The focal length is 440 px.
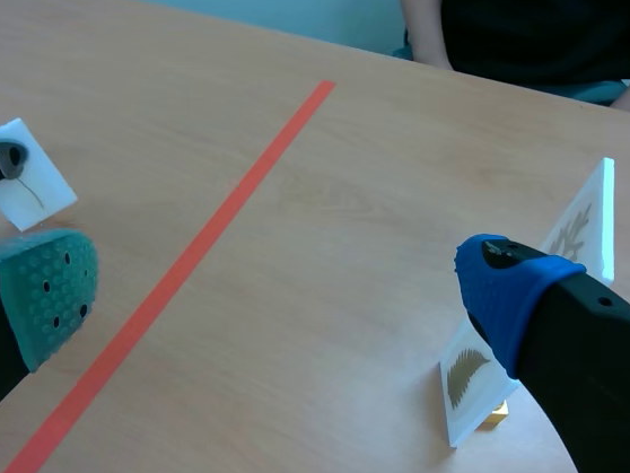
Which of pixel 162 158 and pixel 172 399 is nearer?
pixel 172 399

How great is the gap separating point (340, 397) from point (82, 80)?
0.525 m

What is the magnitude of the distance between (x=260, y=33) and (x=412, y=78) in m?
0.242

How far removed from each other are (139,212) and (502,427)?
373mm

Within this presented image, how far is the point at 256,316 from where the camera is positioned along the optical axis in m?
0.372

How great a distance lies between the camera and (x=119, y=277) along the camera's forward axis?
0.394 metres

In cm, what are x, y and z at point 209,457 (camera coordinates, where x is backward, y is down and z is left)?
(-30.4, 15.4, 7.3)

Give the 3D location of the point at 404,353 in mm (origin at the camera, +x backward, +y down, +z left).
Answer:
(-354, 95, -72)

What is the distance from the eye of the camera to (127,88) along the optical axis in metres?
0.571

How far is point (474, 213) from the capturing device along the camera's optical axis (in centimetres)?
44.7

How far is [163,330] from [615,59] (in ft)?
2.612

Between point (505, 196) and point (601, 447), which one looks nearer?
point (601, 447)

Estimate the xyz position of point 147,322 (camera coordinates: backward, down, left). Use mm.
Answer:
(-367, 71, 139)

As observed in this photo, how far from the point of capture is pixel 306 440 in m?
0.313

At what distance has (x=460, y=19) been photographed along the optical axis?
744mm

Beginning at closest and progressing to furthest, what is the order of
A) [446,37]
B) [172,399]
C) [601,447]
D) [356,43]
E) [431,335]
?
[601,447]
[172,399]
[431,335]
[446,37]
[356,43]

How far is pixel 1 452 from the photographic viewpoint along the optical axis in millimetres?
303

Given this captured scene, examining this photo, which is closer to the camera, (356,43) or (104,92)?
(104,92)

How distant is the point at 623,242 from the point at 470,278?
0.412m

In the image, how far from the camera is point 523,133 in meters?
0.525

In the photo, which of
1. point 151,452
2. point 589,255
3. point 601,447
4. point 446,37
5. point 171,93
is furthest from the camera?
point 446,37

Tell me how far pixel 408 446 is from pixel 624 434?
0.271m

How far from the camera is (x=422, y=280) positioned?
0.397 meters
